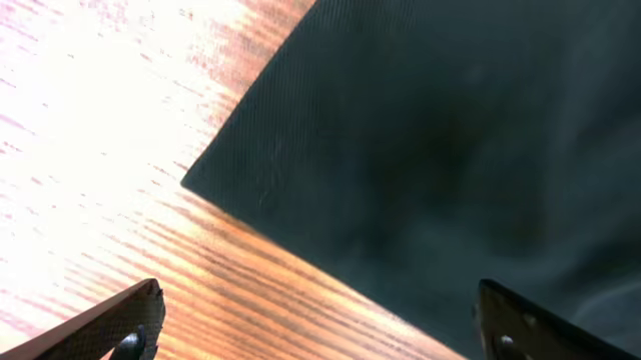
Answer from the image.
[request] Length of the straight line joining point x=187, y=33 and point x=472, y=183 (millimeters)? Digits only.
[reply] 96
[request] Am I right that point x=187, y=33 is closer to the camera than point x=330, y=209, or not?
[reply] yes
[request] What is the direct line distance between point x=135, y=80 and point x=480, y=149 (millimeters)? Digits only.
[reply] 104
